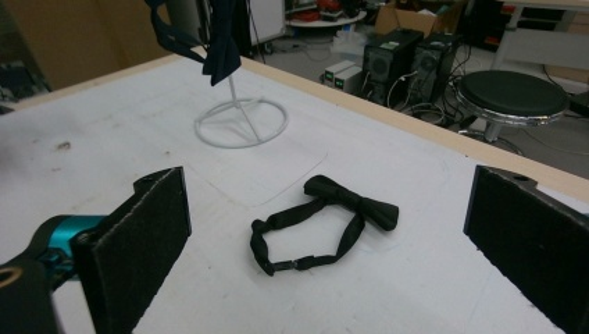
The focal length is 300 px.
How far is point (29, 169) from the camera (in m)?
0.384
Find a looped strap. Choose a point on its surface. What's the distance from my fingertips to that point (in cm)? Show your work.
Where the fingertips would meet: at (318, 183), depth ≈ 11.2 cm
Looped strap: at (381, 212), depth ≈ 28.7 cm
Forward = object depth - fingertip depth = 28.7 - 11.2 = 17.5 cm
Right of the fingertips ≈ 7.3 cm
Down from the fingertips ≈ 3.7 cm
Total distance = sqrt(forward^2 + right^2 + down^2) = sqrt(17.5^2 + 7.3^2 + 3.7^2) = 19.3 cm
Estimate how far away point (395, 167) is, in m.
0.360
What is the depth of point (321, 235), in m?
0.288
